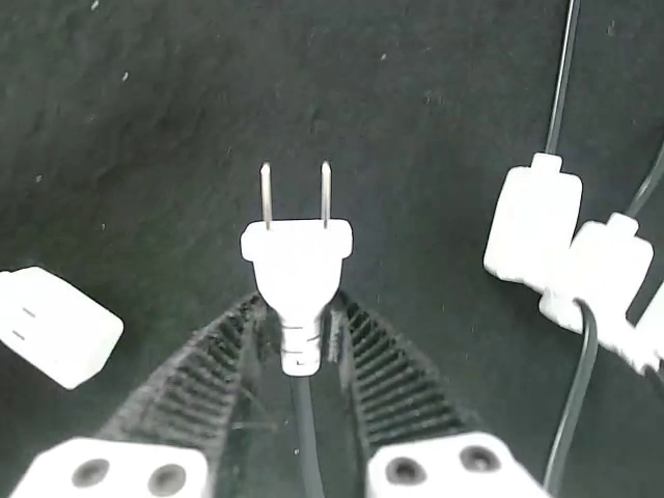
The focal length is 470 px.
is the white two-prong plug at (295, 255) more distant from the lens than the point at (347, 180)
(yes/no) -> No
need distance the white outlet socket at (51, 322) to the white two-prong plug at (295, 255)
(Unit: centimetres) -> 13.3 centimetres
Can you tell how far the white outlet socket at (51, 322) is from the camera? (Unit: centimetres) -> 19.4 centimetres
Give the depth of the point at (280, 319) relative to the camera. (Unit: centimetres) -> 12.4 centimetres
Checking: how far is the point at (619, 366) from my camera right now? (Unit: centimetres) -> 24.2 centimetres
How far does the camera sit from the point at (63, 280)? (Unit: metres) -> 0.209 metres
